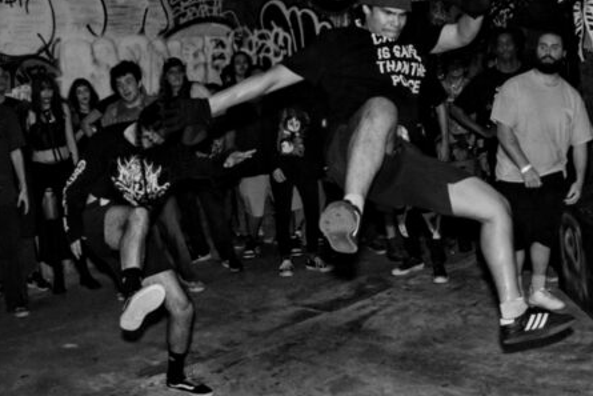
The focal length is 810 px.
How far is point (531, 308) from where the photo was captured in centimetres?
462

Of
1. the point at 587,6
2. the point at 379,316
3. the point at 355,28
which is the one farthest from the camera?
the point at 587,6

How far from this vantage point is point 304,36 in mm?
11603

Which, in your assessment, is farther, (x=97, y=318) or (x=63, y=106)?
(x=63, y=106)

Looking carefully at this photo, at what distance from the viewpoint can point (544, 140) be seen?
5.54m

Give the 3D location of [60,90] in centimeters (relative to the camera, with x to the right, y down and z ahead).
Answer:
(-298, -141, 1090)

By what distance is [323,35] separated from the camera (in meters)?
4.24

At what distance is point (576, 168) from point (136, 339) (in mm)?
3696

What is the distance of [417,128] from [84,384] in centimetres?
301

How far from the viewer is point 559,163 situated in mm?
5590

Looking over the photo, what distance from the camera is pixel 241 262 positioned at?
8686mm

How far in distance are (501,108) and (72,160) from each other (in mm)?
4683

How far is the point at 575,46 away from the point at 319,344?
4.24 m

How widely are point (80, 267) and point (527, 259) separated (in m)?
4.17

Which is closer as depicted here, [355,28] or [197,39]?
[355,28]

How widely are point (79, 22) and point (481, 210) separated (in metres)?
8.10

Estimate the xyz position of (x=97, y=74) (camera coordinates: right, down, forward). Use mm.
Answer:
(-2572, -1653, 11088)

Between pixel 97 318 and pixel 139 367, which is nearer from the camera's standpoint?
pixel 139 367

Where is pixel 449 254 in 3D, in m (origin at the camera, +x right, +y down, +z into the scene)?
(1.57, 0.57, 8.17)

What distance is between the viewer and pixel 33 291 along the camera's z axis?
28.2ft

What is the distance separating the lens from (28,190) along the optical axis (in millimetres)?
8362

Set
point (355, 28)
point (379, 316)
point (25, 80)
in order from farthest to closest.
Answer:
point (25, 80), point (379, 316), point (355, 28)

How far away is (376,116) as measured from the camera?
3978 millimetres
